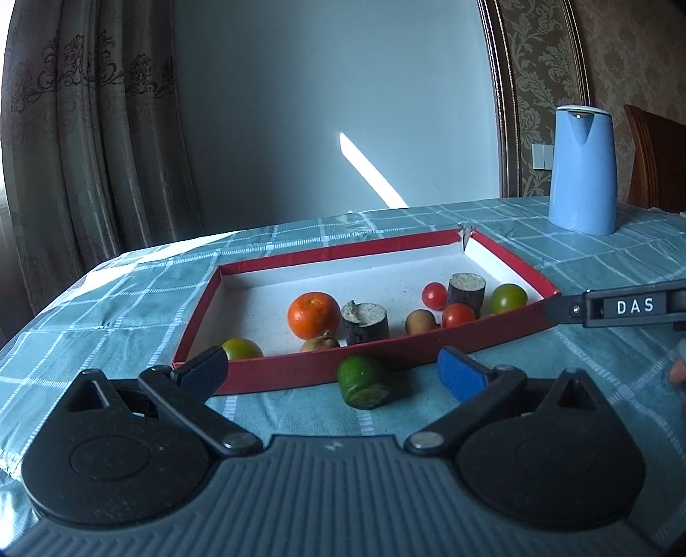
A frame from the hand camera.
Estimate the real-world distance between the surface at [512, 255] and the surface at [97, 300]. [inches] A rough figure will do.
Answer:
23 inches.
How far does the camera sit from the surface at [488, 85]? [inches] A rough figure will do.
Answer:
35 inches.
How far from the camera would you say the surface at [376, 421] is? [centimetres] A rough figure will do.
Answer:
18 centimetres.
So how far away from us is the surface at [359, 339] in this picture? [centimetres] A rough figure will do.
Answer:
23 centimetres.
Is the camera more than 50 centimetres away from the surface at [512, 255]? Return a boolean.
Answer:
False
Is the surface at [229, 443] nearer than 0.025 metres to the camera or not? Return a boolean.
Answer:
False
